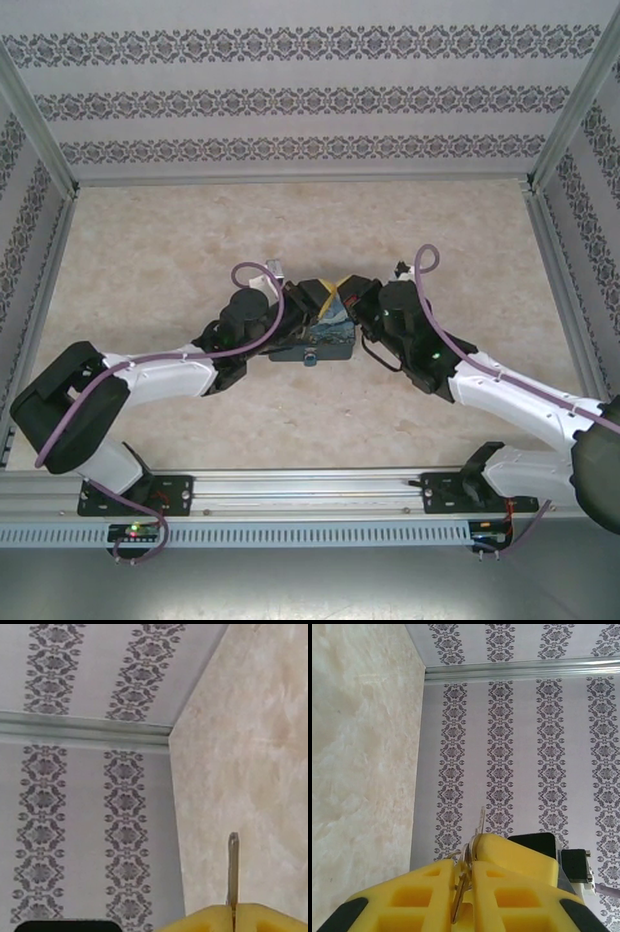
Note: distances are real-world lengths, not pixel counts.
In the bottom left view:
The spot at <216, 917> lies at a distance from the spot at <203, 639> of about 26.1 inches.
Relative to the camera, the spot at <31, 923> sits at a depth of 7.6 inches.
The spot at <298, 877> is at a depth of 17.1 inches.
